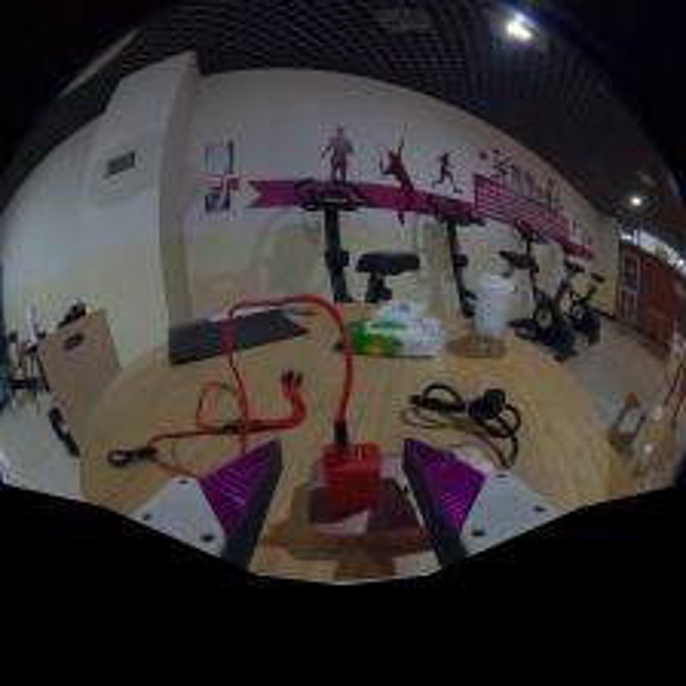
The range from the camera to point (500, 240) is 2.56 m.
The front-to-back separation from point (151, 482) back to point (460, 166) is 1.92 m.
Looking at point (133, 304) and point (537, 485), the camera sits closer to point (537, 485).
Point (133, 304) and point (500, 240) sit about 3.51 m from each other.
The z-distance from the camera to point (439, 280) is 2.47 m.
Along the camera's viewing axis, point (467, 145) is 2.03 m out.
